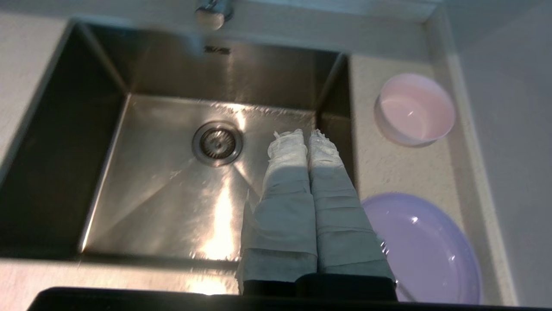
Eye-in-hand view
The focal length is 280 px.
How far does the spot at pixel <314, 20> lie from the point of view of this shot? [inches] No need to be exact.
Answer: Approximately 20 inches.
Which is at less depth: the spot at pixel <183, 107> or the spot at pixel <529, 225>?
Answer: The spot at pixel <529, 225>.
Estimate the camera's range to the spot at pixel <188, 217>. [inches] No need to be exact.
Answer: Approximately 22 inches.
I want the depth gap: how far behind the spot at pixel <220, 17> is the spot at pixel <275, 94>? [inches] No need to be exact.
Answer: Approximately 7 inches.
What is the distance between the camera and the spot at pixel <393, 59>? [inches] No need to be exact.
Answer: Approximately 20 inches.
